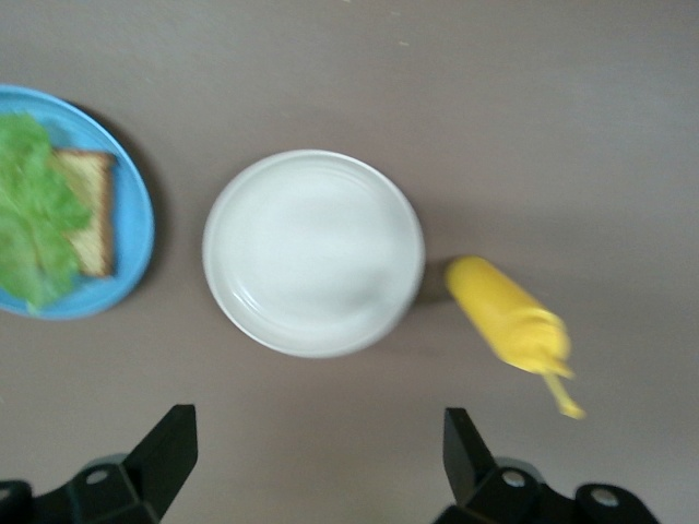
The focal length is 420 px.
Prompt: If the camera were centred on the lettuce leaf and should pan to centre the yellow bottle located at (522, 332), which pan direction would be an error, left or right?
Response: left

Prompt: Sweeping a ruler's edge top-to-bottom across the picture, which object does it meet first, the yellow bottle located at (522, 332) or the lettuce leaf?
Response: the lettuce leaf

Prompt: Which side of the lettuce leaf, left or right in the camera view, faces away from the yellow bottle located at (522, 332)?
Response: left

